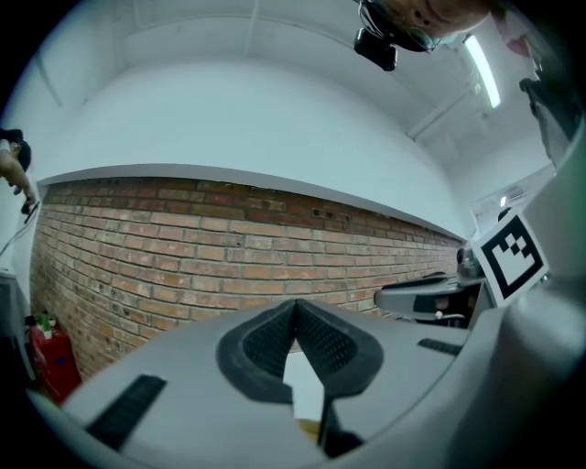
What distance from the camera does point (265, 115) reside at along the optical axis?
21.05 inches

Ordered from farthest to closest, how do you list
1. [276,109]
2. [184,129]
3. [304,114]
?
1. [304,114]
2. [276,109]
3. [184,129]

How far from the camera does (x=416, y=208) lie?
773 millimetres

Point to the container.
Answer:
(309, 427)

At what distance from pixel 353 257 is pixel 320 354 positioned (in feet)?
2.14

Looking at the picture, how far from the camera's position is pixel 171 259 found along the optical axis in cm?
41.2

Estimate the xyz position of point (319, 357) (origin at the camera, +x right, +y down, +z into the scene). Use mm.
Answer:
(16, 78, 69)

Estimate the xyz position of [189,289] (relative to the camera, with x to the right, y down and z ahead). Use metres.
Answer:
(-0.376, 0.199, 0.410)

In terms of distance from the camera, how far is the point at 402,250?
80.0cm

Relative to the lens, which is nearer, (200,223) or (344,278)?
(200,223)

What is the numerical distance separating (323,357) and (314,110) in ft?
3.38

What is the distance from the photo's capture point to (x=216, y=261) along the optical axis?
0.47 m

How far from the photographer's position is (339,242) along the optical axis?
65.0cm

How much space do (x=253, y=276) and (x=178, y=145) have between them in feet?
1.91

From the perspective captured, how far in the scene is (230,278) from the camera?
0.47 m

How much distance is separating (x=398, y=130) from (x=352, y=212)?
151.6 cm

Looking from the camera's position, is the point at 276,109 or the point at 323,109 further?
the point at 323,109

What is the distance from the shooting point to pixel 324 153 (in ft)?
1.91
